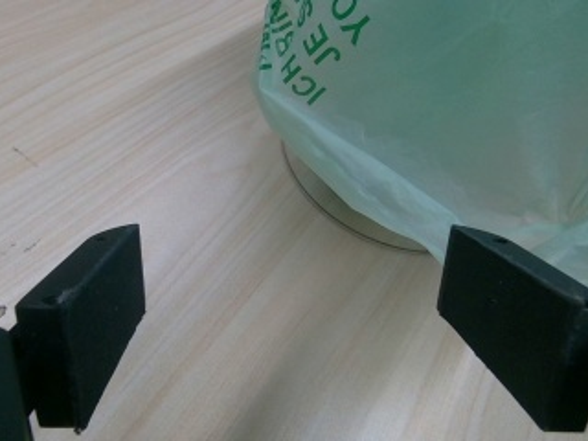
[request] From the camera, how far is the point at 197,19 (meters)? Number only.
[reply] 0.301
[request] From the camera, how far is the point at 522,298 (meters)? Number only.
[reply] 0.078
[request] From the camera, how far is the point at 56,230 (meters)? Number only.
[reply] 0.177
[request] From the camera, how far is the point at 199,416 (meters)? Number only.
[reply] 0.148
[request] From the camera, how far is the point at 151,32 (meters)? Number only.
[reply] 0.280
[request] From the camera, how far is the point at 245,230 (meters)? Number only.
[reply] 0.201
